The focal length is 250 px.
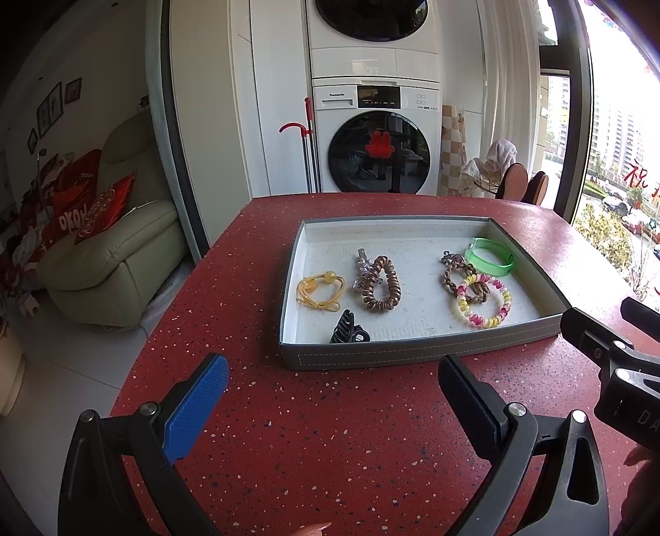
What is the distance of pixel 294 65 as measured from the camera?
2.711ft

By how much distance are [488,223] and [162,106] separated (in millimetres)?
1142

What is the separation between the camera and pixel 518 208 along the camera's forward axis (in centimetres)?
45.1

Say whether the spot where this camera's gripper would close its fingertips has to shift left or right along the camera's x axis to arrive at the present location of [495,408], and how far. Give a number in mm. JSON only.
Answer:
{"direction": "right", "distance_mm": 55}

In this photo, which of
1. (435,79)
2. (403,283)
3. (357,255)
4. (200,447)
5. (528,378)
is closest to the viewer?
(200,447)

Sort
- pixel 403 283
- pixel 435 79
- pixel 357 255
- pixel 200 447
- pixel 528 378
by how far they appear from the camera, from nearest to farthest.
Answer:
pixel 200 447 → pixel 528 378 → pixel 403 283 → pixel 357 255 → pixel 435 79

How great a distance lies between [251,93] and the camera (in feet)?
2.780

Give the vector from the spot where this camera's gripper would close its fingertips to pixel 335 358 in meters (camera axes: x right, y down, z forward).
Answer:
(0.002, 0.023, 0.056)

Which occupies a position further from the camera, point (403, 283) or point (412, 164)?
point (412, 164)

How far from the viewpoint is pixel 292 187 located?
3.993 feet

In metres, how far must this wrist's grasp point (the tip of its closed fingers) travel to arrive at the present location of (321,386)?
0.076

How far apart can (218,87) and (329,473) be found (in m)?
1.056

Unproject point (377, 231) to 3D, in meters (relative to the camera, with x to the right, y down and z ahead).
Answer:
(0.062, -0.071, 0.346)

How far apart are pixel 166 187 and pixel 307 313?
1155mm

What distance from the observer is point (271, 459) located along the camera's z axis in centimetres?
14.2

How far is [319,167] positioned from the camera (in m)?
1.141

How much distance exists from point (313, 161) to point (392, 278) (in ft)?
2.751

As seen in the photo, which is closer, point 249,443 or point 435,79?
point 249,443

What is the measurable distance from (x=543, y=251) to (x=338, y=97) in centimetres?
102.0

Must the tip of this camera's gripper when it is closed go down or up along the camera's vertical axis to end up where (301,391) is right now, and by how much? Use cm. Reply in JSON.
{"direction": "down", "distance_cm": 5.1}

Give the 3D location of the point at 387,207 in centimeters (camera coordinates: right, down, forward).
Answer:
(10.1, -13.8, 45.2)

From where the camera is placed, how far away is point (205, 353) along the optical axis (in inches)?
8.61

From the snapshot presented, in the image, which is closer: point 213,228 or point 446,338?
point 446,338

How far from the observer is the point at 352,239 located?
13.85 inches

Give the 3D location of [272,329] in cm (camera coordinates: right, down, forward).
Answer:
(-5.8, 4.6, 24.0)

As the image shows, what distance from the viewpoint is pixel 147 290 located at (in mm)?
839

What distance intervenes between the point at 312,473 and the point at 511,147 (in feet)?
3.878
